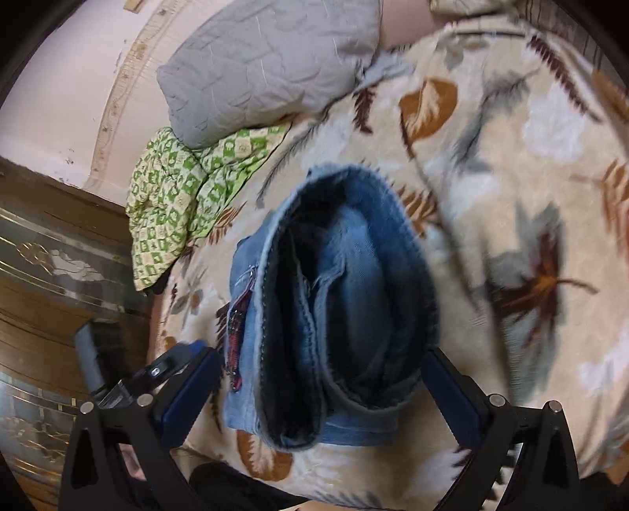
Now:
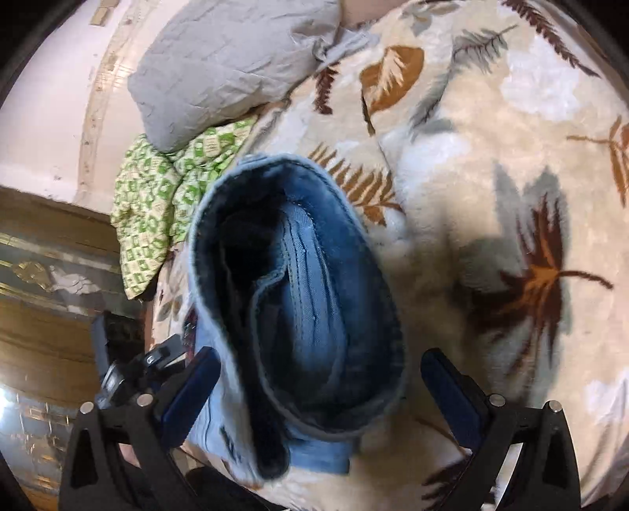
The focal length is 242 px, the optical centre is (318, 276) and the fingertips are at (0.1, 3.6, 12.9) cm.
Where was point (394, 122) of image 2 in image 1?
[433, 151]
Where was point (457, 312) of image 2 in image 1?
[485, 304]
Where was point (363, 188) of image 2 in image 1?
[406, 204]
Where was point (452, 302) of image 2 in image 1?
[481, 296]
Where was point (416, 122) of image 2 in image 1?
[459, 159]
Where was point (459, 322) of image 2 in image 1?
[486, 311]
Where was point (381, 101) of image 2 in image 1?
[421, 131]
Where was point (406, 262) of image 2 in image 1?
[443, 267]
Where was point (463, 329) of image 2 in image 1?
[489, 316]
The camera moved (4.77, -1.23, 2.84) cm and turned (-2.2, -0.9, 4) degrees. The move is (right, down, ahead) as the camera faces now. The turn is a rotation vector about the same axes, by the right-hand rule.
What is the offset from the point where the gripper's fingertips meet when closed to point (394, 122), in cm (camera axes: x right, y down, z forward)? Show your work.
In image 1: (433, 151)
Lens distortion: too large to triangulate
Depth by eye ~ 17.3 cm
Right of the camera ~ 6.7 cm
Down from the camera ~ -13.5 cm
Offset = (right, down, depth) - fingertips = (6.7, -13.5, 17.3) - (0.1, 3.6, 12.9) = (6.6, -17.1, 4.4) cm
Would closing now pinch that exact spot? no
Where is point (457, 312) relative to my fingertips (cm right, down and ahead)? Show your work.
In image 1: (485, 304)
Lens distortion: too large to triangulate
Depth by eye ~ 11.0 cm
Right of the camera ~ 7.3 cm
Down from the camera ~ 1.9 cm
Offset = (right, down, depth) - fingertips = (7.3, 1.9, 11.0) - (0.1, 3.6, 12.9) = (7.2, -1.7, -1.9) cm
Would closing now pinch that exact spot? no
